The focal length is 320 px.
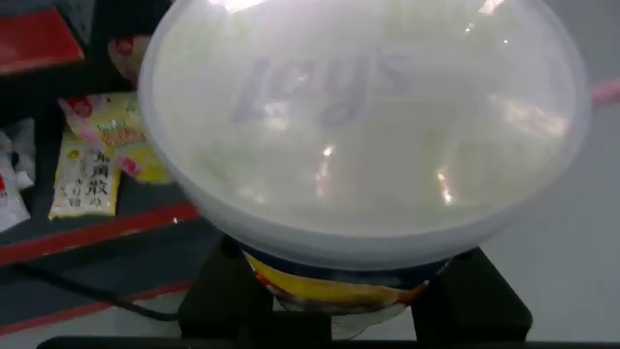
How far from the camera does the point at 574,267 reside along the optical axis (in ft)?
3.589

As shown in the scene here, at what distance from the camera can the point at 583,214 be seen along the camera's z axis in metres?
1.162

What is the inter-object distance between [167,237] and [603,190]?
1577 millimetres

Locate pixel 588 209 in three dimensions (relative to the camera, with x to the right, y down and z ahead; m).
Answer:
(1.038, 0.130, 1.168)

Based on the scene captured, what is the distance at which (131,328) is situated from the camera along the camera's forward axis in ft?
3.264

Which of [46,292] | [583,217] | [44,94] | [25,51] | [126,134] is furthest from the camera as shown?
[583,217]

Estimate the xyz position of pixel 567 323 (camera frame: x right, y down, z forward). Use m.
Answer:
(0.842, 0.480, 1.027)

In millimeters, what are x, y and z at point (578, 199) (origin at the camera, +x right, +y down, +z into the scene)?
(1018, 92, 1185)

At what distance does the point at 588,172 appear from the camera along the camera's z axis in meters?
1.217

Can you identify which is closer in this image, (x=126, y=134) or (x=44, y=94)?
(x=126, y=134)

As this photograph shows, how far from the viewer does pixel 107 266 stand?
3.281ft

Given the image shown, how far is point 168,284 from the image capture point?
3.204ft

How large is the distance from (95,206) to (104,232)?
5.7cm

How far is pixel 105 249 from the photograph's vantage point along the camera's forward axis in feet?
3.318

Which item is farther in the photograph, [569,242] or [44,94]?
[569,242]

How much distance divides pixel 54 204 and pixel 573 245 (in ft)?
5.040

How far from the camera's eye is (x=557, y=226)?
1.150 meters

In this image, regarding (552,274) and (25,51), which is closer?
(25,51)

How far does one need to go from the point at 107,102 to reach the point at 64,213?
0.263 m

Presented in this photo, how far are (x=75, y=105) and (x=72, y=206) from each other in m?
0.216

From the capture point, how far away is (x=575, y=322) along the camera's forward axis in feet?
3.371

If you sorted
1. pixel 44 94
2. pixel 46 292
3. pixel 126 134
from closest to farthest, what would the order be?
pixel 126 134 → pixel 44 94 → pixel 46 292

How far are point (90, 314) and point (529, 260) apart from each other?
4.842 ft
